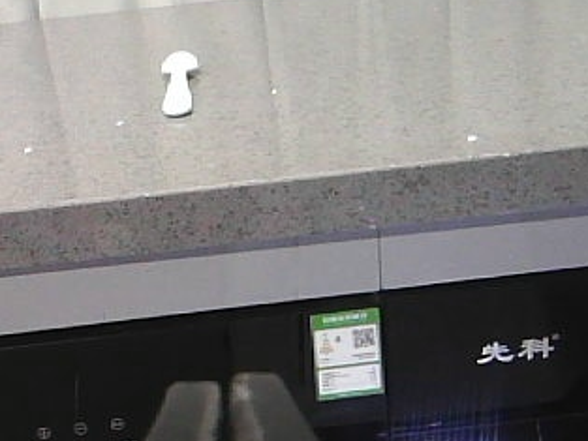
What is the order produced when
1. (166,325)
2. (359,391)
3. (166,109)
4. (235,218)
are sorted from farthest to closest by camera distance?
1. (166,109)
2. (359,391)
3. (166,325)
4. (235,218)

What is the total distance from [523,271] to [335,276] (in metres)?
0.126

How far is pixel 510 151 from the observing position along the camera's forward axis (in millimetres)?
568

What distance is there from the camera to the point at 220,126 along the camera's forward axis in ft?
2.146

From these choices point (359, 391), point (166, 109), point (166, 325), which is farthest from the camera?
point (166, 109)

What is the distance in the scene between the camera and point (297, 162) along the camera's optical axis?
575mm

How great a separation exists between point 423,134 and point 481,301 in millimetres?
119

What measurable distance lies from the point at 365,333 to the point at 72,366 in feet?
0.634

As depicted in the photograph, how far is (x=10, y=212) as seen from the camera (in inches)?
21.20

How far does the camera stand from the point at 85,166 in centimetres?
59.9

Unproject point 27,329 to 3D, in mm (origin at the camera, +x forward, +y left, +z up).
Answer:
(579, 168, -69)

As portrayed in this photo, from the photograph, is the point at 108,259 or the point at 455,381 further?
the point at 455,381

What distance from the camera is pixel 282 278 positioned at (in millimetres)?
586

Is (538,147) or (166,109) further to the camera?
(166,109)

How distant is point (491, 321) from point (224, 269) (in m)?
0.187

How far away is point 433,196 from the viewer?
1.862 feet

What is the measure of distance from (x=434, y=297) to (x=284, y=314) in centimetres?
10.2

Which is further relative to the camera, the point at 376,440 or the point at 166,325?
the point at 376,440

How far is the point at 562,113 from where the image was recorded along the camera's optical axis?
2.039 feet

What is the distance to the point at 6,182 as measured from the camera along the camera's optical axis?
58.4cm

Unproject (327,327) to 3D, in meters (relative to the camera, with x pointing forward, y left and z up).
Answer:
(0.607, -0.021, -0.069)

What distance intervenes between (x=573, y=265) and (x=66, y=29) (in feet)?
2.127

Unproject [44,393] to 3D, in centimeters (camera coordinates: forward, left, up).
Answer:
(59.9, 16.3, -11.3)
